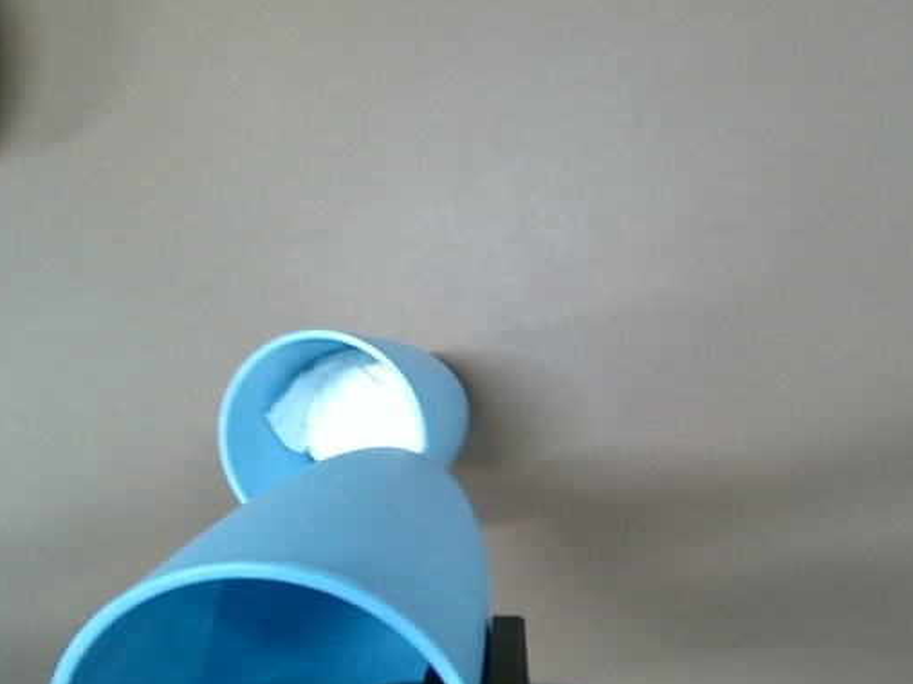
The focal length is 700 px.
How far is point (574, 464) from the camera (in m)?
0.333
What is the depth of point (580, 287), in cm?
32.3
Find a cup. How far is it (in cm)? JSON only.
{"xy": [343, 583], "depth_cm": 11.5}
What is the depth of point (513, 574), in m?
0.343
